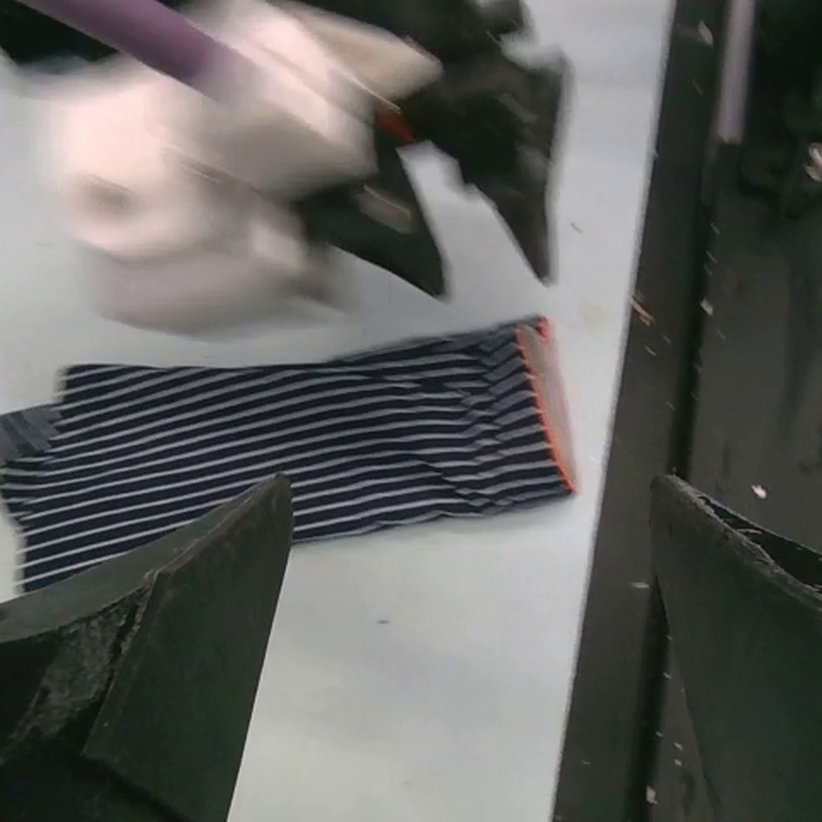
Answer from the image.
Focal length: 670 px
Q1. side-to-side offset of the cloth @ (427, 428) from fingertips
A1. 2 cm left

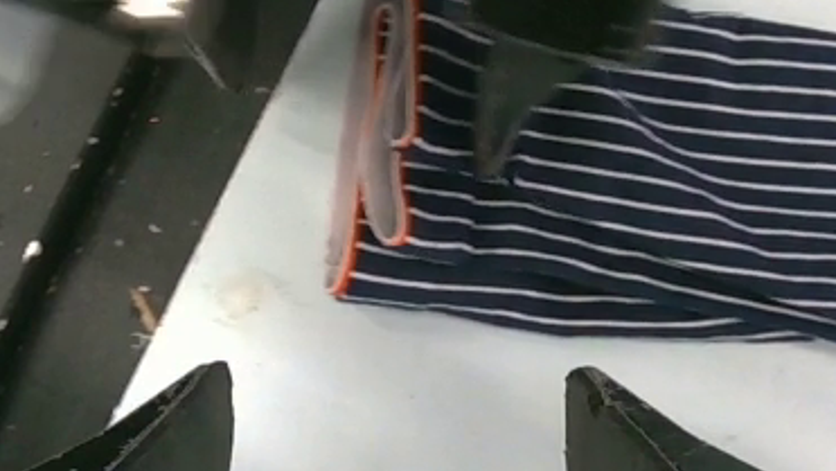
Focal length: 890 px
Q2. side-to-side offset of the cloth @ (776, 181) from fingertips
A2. 10 cm right

